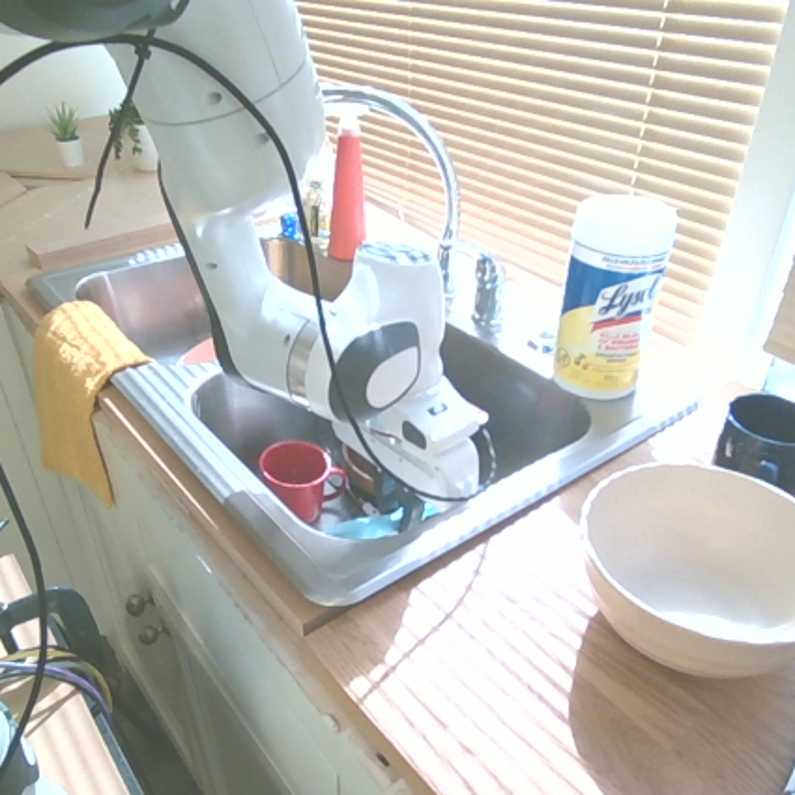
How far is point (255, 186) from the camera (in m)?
0.452
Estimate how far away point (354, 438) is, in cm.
82.2
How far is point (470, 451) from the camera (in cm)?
71.2
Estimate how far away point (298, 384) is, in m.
0.616
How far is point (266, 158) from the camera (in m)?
0.438
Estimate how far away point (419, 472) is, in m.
0.743
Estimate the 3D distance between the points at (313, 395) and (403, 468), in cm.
18.6
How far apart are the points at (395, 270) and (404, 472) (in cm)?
22.7
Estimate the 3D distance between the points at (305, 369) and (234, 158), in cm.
20.4
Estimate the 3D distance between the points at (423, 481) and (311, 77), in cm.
40.8
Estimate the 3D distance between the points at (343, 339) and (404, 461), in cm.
20.0
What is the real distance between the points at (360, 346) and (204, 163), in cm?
19.8
